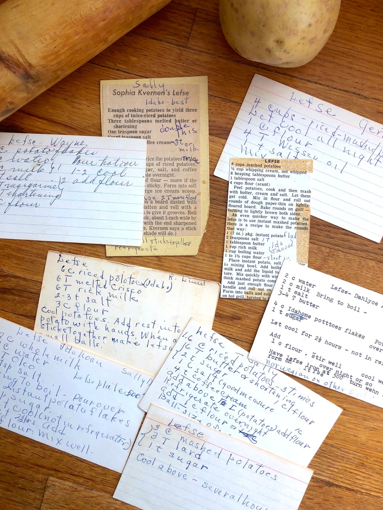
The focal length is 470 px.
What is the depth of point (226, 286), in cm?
33.4
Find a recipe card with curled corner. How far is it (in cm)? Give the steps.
Location: (240, 396)
Endpoints: (165, 362), (326, 435)
Span in the image = sqrt((326 - 165)**2 + (435 - 362)**2) = 177 px
Actual span ~ 12.6 cm
Depth = focal length * actual span / span in the image = 470 * 12.6 / 177 = 33.5 cm
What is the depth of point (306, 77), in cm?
33.5
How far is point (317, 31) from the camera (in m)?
0.30
